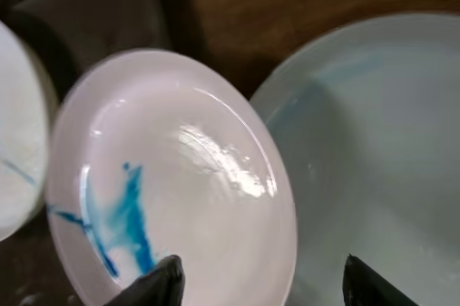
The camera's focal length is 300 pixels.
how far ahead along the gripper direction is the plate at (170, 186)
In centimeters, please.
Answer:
about 8.9 centimeters
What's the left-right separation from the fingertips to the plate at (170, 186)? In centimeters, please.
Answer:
5.9 centimeters left
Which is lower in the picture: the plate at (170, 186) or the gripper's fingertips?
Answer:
the gripper's fingertips
